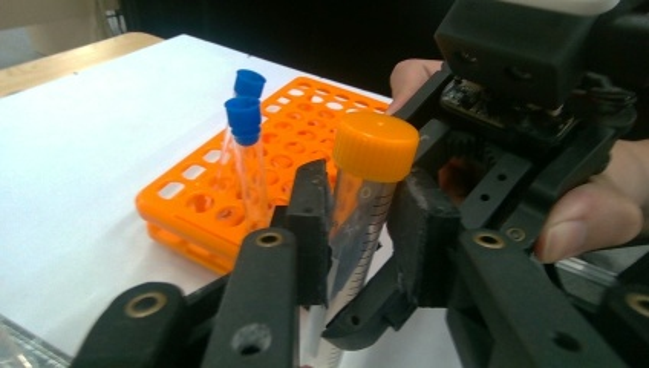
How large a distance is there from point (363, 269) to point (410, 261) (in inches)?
0.76

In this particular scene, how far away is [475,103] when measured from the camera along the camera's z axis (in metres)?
0.131

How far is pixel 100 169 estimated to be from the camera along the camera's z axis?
0.285 meters

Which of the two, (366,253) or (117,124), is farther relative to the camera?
(117,124)

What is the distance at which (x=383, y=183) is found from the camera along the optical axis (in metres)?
0.086

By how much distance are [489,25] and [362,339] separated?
0.117 metres

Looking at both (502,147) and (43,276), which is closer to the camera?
(502,147)

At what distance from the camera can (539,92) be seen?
11.7cm

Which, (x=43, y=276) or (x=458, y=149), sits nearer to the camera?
(x=458, y=149)

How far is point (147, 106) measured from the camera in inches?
14.51

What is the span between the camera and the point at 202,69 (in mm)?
457

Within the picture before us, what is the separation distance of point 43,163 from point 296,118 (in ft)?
0.721

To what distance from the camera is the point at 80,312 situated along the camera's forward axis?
19.4 cm

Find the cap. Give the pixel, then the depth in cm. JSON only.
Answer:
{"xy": [375, 144], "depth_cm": 8.0}

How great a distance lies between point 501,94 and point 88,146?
0.337m

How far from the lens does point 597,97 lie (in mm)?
113

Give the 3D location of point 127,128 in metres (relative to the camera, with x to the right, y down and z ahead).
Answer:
(-0.198, -0.056, 0.335)

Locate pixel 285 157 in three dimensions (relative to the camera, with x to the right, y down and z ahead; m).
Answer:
(-0.029, -0.020, 0.261)
